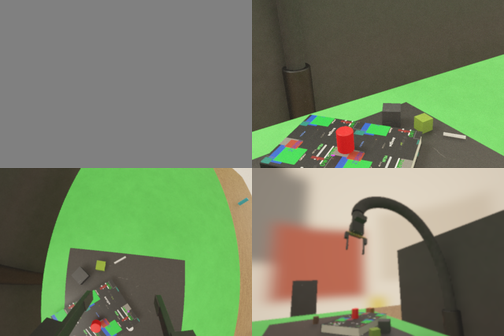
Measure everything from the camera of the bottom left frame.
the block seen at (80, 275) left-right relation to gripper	left
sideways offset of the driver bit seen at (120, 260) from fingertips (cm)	left by 4.2
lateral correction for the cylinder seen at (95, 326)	left
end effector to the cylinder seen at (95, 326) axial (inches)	5.8
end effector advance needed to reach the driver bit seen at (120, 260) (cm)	29.4
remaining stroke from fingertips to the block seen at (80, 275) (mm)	216
